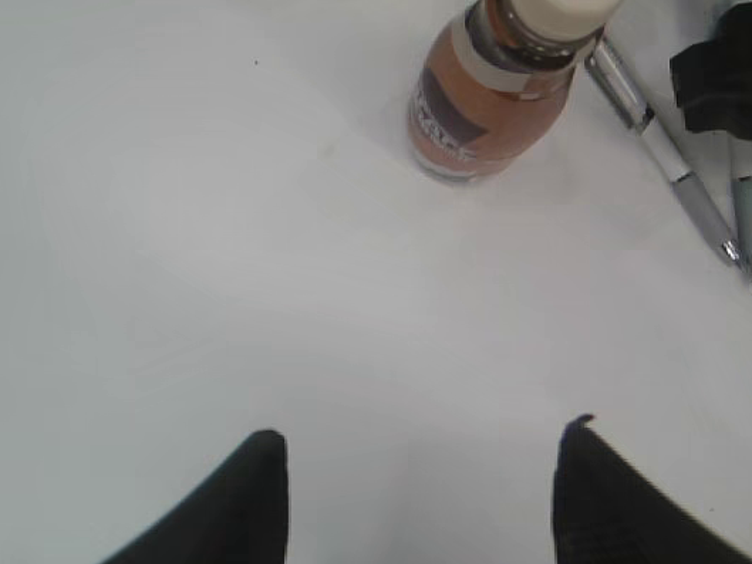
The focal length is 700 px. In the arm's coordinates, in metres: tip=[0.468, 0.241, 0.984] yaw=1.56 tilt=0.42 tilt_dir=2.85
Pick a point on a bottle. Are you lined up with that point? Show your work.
Bottle: pixel (491, 91)
Going straight down, the gripper lands at: (359, 374)
Gap right in the picture ~ 0.039 m
Gap up in the picture ~ 0.107 m
Picture right, in the arm's axes = (cos(yaw), sin(yaw)) = (cos(1.56), sin(1.56)) = (0.011, 1.000)
Picture up, in the arm's axes = (-sin(yaw), cos(yaw)) = (-1.000, 0.011)
Move = gap right * picture right + gap up * picture up = 0.039 * (0.011, 1.000) + 0.107 * (-1.000, 0.011) = (-0.107, 0.040) m
New position = tip + move = (0.468, 0.241) + (-0.107, 0.040) = (0.361, 0.281) m
Length of the move = sqrt((-0.107)**2 + 0.040**2) = 0.114 m
Lined up (within 0.02 m)? 0.114 >= 0.02, so no
